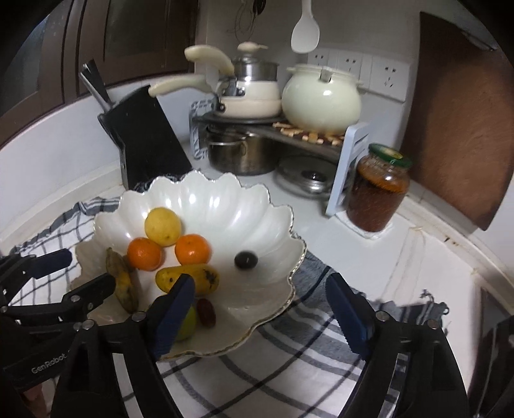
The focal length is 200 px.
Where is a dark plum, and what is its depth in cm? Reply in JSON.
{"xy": [246, 259], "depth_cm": 25.3}
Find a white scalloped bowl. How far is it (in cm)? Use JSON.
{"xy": [212, 196], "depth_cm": 31.5}
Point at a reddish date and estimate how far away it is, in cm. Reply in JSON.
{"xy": [206, 312], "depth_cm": 18.5}
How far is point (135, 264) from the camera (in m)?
0.211
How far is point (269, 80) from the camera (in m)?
0.361
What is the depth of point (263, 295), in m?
0.205
